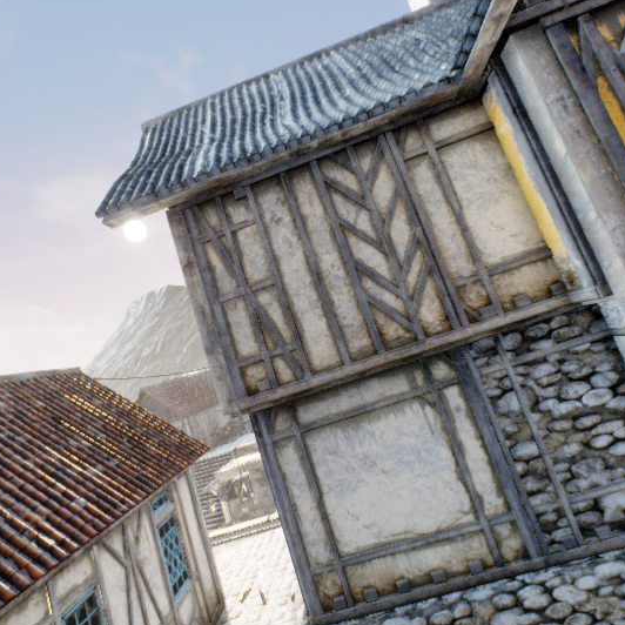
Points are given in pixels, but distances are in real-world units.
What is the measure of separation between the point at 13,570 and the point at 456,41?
9.19 metres

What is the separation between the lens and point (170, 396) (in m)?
29.3

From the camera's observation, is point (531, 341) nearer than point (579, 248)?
No

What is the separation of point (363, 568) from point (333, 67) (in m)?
7.94

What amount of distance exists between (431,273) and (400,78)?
289cm

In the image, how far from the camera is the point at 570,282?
452 cm

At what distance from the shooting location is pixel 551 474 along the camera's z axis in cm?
502

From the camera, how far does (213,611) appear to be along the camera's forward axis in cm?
779

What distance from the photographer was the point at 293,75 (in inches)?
271

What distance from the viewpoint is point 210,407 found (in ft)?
101

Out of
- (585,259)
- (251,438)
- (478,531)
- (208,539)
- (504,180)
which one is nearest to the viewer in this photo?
(585,259)

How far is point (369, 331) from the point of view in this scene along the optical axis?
4838 millimetres

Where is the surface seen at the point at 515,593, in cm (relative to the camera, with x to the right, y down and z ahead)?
(245, 340, 484)

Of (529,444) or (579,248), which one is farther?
(529,444)

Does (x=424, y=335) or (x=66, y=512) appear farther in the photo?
(x=66, y=512)

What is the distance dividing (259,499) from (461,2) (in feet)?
69.4

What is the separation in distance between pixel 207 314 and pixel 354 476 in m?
3.00

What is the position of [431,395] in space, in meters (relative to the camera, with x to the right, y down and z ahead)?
(1.62, 1.12, 5.28)

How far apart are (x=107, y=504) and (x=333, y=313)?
482 cm

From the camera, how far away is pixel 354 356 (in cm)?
484

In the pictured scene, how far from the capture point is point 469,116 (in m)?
4.90

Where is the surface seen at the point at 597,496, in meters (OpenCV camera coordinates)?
(3.55, 2.28, 4.95)

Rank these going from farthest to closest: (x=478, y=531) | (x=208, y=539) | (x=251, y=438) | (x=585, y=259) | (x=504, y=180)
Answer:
1. (x=251, y=438)
2. (x=208, y=539)
3. (x=478, y=531)
4. (x=504, y=180)
5. (x=585, y=259)
